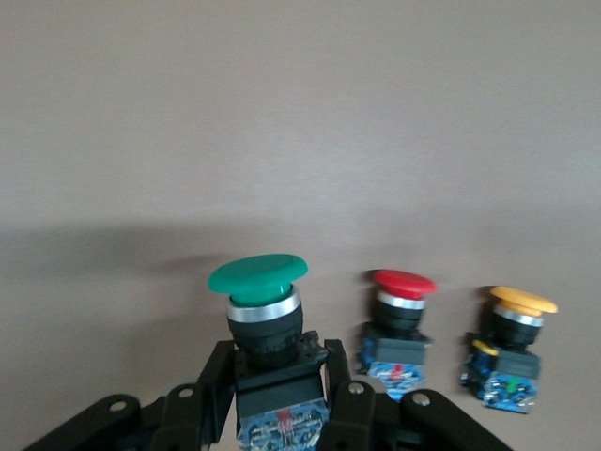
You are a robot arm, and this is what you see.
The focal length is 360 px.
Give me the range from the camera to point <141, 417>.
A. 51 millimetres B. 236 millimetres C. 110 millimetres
C
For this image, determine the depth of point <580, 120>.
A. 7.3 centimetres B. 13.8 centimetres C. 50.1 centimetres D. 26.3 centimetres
D
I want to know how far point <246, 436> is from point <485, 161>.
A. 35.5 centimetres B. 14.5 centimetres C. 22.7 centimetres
C
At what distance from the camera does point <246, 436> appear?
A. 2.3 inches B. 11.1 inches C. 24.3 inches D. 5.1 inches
D
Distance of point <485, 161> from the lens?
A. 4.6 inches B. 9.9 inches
B
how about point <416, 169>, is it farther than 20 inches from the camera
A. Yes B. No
B
